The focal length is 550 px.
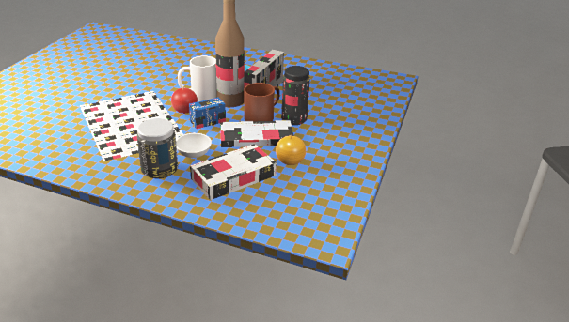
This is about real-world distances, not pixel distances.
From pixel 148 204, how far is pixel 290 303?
91.9 cm

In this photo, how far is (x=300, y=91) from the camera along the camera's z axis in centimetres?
138.2

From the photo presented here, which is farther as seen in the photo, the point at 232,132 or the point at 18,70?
the point at 18,70

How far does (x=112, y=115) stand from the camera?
1.453 m

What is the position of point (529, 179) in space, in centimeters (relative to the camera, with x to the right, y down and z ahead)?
(109.5, 8.2, 259.0)

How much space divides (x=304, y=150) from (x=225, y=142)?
20.0 cm

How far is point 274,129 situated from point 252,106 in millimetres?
83

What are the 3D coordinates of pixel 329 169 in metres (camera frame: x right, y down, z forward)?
(0.103, 0.019, 1.287)

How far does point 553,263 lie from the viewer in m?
2.156

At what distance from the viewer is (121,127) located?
1.403 m

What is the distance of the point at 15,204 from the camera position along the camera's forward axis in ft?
7.489

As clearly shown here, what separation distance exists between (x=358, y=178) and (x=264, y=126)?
28.3 centimetres

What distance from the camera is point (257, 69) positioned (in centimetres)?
148.4

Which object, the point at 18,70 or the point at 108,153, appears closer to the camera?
the point at 108,153

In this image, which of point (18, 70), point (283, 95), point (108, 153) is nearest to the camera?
point (108, 153)

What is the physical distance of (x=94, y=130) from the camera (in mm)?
1387

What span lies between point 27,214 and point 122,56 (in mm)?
909

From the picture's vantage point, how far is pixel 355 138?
4.599 ft

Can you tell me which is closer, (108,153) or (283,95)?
(108,153)

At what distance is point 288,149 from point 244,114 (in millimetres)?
241

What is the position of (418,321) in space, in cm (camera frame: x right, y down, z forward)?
(43.8, 52.9, 189.6)

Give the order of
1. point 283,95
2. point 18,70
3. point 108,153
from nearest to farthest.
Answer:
point 108,153
point 283,95
point 18,70

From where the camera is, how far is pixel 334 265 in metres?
1.038
